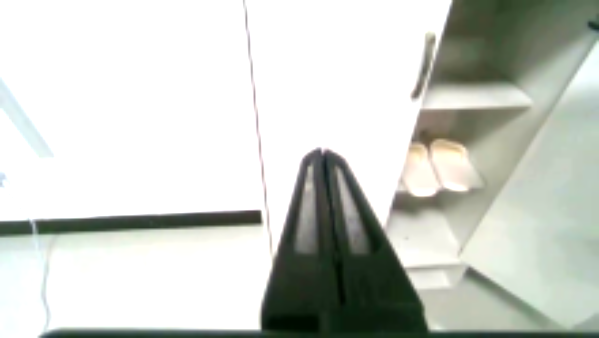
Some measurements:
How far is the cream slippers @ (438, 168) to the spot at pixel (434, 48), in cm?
Around 43.5 cm.
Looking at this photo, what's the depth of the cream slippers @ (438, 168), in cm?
Around 80.4 cm.
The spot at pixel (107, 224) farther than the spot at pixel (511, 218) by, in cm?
Around 39.4 cm.
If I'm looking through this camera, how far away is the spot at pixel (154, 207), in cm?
Around 109.2 cm.
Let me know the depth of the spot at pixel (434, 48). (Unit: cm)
Around 44.1 cm.
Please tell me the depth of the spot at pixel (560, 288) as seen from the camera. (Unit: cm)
Around 72.0 cm.
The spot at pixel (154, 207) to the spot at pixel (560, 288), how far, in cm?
Around 120.2 cm.
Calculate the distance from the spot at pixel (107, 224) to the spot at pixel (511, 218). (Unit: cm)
Around 126.9 cm.
